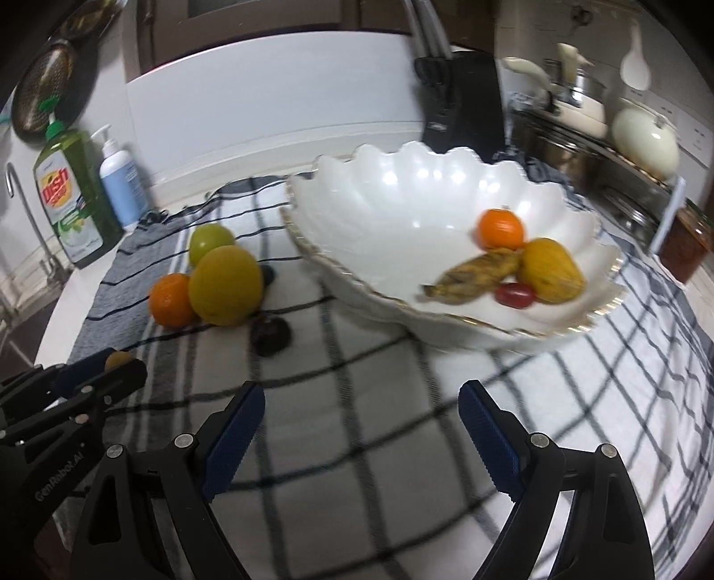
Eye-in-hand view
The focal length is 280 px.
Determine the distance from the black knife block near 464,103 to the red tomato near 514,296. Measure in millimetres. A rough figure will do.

354mm.

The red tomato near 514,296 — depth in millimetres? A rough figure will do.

182mm.

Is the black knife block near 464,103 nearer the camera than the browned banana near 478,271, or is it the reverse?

The browned banana.

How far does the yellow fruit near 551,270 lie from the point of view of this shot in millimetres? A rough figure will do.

167mm.

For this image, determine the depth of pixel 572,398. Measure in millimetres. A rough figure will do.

144mm.

